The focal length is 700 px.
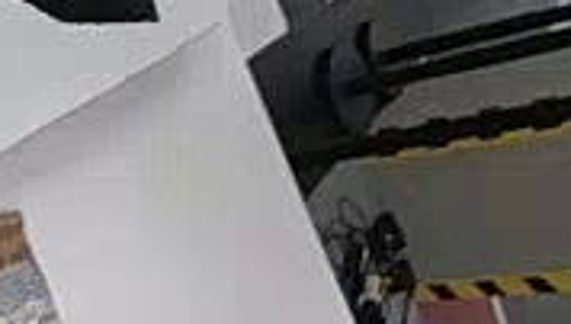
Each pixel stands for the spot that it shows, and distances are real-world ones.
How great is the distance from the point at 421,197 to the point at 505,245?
347mm

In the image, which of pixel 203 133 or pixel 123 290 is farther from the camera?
pixel 203 133

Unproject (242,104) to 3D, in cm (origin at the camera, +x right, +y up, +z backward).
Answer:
(-3.8, 5.3, -67.1)

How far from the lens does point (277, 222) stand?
0.686 metres

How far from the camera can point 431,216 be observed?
2500 millimetres

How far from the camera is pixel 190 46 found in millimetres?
627

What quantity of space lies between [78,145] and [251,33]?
1.563 m

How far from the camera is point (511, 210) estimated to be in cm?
234.5

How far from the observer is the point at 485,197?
7.787 ft

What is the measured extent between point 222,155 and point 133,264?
14.8 centimetres

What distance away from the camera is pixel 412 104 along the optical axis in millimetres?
2584

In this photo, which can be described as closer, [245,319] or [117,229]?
[117,229]

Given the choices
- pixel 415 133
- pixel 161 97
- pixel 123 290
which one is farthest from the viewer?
pixel 415 133

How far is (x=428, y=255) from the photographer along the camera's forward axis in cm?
255.5

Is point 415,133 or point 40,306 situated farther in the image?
point 415,133

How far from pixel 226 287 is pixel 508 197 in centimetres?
191.5

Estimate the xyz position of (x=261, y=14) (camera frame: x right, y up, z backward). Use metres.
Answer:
(-0.061, 0.427, -2.089)

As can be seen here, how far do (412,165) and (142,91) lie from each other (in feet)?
6.511

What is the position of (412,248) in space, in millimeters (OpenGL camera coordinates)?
(478, -326, -2577)

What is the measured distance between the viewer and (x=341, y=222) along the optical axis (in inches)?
90.81

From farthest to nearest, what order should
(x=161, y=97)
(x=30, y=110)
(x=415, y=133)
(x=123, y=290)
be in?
(x=415, y=133)
(x=161, y=97)
(x=123, y=290)
(x=30, y=110)

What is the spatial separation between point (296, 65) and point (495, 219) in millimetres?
877

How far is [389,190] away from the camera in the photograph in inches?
100.20
